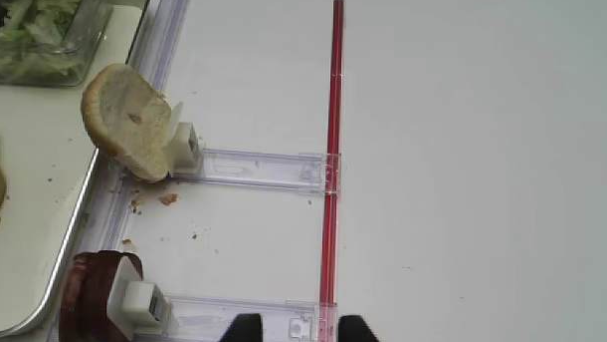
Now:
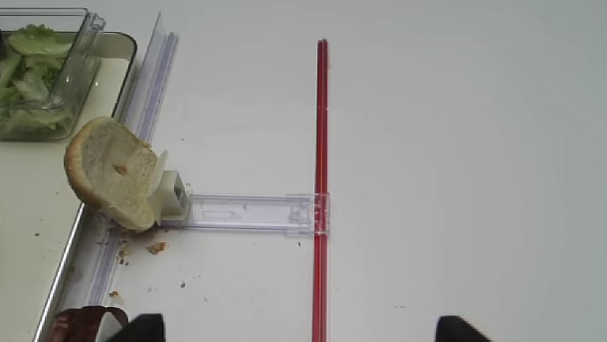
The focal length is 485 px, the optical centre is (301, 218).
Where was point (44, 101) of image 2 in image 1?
[57, 45]
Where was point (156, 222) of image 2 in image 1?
[169, 174]
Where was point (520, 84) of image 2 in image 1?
[536, 53]
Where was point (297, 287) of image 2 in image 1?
[306, 244]
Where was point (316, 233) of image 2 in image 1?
[327, 193]
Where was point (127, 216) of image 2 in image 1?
[142, 165]
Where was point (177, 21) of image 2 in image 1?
out of view
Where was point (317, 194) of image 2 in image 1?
[329, 154]
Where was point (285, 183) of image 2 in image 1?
[297, 142]
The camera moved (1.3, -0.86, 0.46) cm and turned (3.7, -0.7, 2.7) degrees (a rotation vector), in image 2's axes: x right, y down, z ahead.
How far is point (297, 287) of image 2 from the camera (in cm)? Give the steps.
In image 1: (306, 244)
Lens distortion: small
Without the rotation = (306, 244) rotated by (-3.7, 0.7, -2.7) degrees = (314, 275)
Disparity in x = 314 - 297 = 17 px
Pixels from centre = 314 - 301 = 13 px
Depth = (focal length · move right - pixels from centre · move ahead) / disparity = (485 · 1.3 - 13 · 0.46) / 17 = (630.5 - 5.98) / 17 = 624.52 / 17 = 36.7 cm
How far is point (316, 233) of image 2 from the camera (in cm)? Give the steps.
In image 1: (327, 193)
Lens distortion: small
Without the rotation = (327, 193) rotated by (-3.7, 0.7, -2.7) degrees = (332, 223)
Disparity in x = 332 - 316 = 16 px
Pixels from centre = 332 - 301 = 31 px
Depth = (focal length · move right - pixels from centre · move ahead) / disparity = (485 · 1.3 - 31 · 0.46) / 16 = (630.5 - 14.26) / 16 = 616.24 / 16 = 38.5 cm
